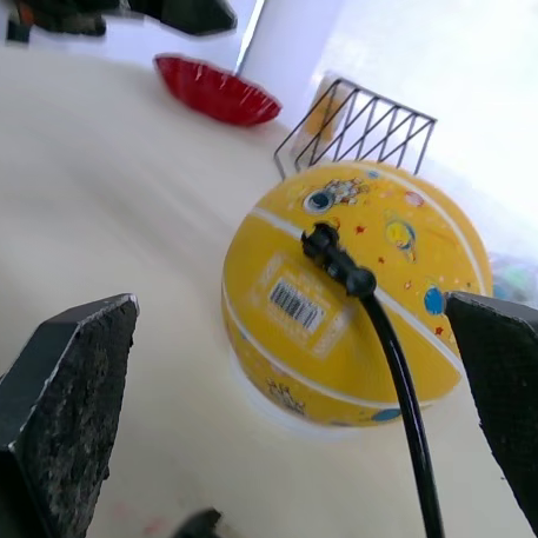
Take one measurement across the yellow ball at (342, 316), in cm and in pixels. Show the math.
Physical size ≈ 15.4 cm
Opposite edges: (307, 417), (396, 169)
Apparent size = √((396 - 307)² + (417 - 169)²) = 263 px
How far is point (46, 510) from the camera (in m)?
0.062
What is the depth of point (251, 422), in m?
0.298
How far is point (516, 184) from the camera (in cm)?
70.9
